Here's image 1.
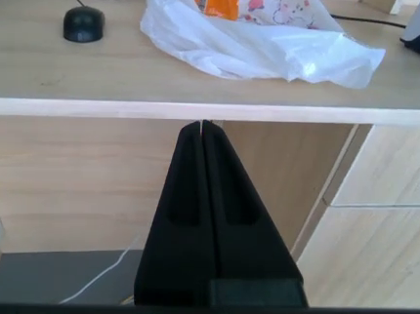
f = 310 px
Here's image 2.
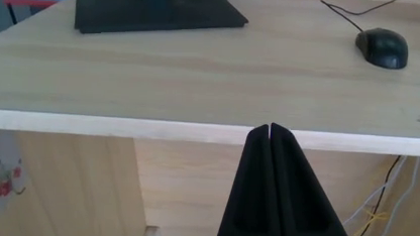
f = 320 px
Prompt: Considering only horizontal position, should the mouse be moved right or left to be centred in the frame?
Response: Left

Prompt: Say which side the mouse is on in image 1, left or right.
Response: Left

